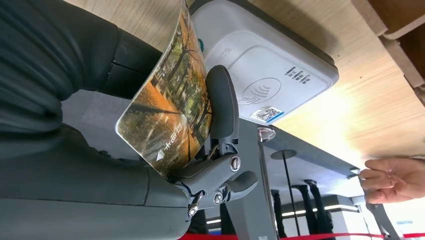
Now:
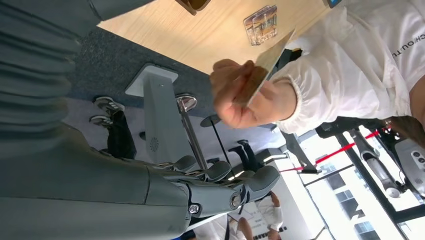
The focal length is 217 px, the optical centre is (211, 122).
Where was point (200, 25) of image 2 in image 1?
[374, 122]
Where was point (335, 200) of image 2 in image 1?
out of view
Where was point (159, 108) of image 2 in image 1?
[240, 140]
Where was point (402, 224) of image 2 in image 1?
out of view
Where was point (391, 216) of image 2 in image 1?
out of view
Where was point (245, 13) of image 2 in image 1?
out of view
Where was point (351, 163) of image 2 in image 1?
out of view
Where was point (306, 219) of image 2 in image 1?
out of view
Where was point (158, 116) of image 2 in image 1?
[238, 149]
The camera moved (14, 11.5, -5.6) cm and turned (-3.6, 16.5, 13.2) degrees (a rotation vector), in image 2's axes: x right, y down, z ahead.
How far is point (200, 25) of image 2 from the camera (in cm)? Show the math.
Same point in image 1: (374, 122)
Lens distortion: small
With the camera's turn undone = (374, 122) rotated by (3.6, -16.5, -13.2) degrees = (288, 84)
Shift in x = 288 - 200 = 88 px
Pixels from centre = 288 - 211 = 77 px
Depth = (focal length * move right - pixels from centre * move ahead) / shift = (217 * 14 - 77 * (-5.6)) / 88 = (3038 - (-431.2)) / 88 = 3469.2 / 88 = 39.4 cm
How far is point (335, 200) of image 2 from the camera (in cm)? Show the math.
Same point in image 1: out of view, so can't triangulate
Estimated depth ≈ 508.4 cm
